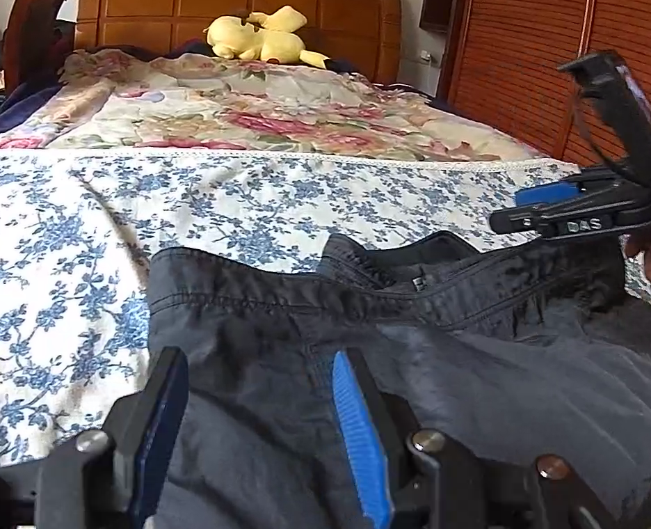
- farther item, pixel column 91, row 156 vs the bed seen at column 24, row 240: pixel column 91, row 156
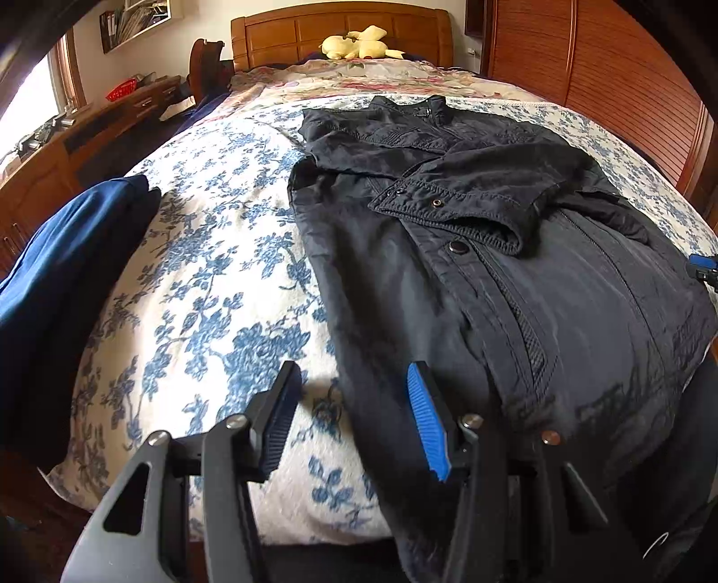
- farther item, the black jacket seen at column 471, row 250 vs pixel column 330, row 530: black jacket seen at column 471, row 250
